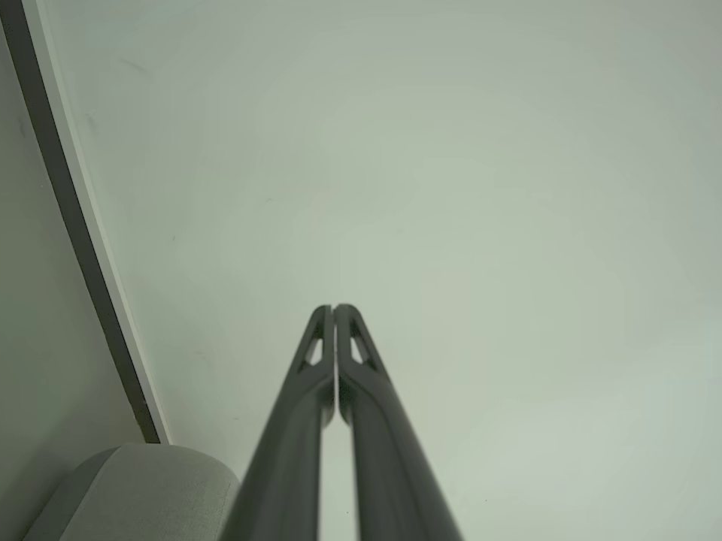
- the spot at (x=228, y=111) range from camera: 56 centimetres.
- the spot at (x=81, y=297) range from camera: 66 centimetres.
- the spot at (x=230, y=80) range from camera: 54 centimetres.
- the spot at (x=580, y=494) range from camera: 105 centimetres.
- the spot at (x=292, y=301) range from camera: 72 centimetres.
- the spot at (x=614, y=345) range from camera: 80 centimetres.
